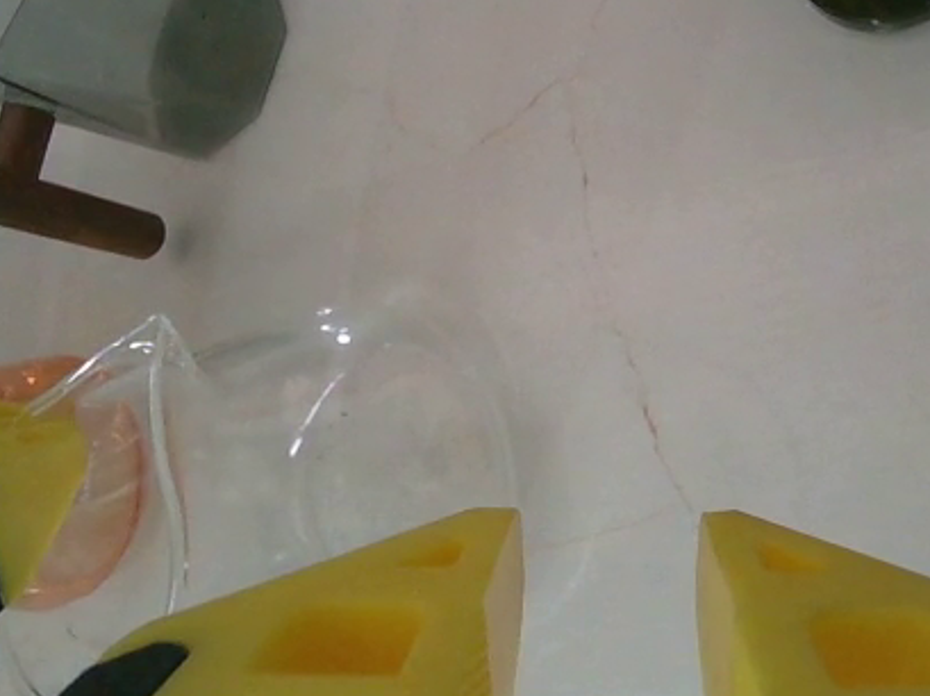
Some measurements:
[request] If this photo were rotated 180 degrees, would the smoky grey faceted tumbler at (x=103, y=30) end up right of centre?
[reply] Yes.
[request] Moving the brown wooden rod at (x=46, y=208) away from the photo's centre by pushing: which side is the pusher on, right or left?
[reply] Right.
